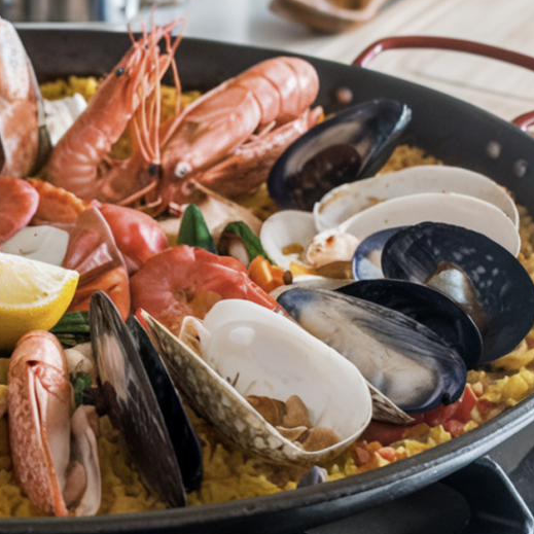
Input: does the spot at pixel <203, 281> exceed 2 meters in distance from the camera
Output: No
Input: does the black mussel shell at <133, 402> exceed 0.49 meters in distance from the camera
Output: Yes
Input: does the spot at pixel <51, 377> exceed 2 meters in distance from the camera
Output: No
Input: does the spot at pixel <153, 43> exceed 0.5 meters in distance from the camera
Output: Yes
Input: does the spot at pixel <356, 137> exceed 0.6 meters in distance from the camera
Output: Yes
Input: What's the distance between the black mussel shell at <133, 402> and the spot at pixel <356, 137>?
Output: My estimate is 26.2 centimeters.
